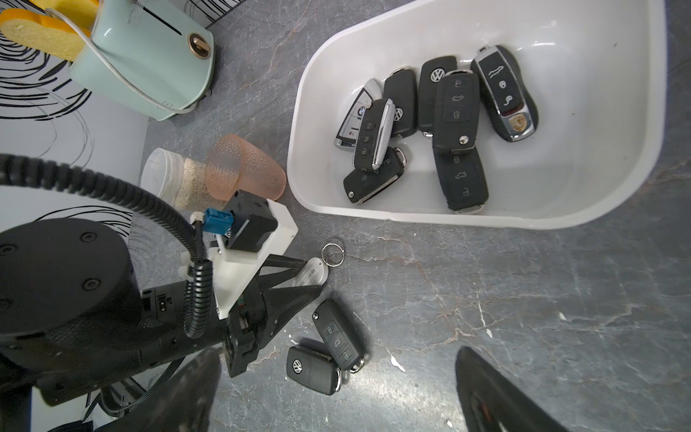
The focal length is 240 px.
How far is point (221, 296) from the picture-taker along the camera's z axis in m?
0.19

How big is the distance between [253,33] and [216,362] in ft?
1.64

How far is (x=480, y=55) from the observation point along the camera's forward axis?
206 millimetres

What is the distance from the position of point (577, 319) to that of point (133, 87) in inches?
23.62

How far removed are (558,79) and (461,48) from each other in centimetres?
7.9

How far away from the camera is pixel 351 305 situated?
10.19 inches

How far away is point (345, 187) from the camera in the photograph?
0.26m

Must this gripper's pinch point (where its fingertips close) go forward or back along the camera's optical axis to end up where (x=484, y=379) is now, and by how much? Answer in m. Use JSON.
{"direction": "back", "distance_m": 0.018}

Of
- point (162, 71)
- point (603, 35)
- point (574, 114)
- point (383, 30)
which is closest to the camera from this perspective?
point (603, 35)

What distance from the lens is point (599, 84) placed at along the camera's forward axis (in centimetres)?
17.2

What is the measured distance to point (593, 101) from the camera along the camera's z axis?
0.17m

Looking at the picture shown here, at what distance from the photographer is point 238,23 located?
0.46 metres

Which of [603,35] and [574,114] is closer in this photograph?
[603,35]

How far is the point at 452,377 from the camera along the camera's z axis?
0.20m

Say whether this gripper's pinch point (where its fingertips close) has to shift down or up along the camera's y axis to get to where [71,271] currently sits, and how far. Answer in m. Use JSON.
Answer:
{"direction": "up", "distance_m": 0.025}

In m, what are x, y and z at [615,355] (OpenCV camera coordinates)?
(0.179, 0.084, 0.156)

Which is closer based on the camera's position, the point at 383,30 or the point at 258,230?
the point at 258,230

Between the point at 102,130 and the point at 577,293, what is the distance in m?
0.92

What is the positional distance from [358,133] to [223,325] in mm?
203

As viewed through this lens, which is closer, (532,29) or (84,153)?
(532,29)

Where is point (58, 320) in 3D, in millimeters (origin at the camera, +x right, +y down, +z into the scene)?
(-122, 43, 105)

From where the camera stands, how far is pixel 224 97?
0.45 meters

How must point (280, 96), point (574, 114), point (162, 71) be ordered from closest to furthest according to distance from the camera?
point (574, 114), point (280, 96), point (162, 71)

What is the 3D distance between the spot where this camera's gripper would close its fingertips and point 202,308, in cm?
10.6

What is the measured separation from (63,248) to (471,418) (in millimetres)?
193

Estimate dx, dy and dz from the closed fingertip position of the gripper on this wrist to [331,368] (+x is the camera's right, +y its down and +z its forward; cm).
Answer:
(-0.8, 9.5, 15.1)

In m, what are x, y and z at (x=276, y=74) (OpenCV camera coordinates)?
(-0.098, -0.207, 0.381)
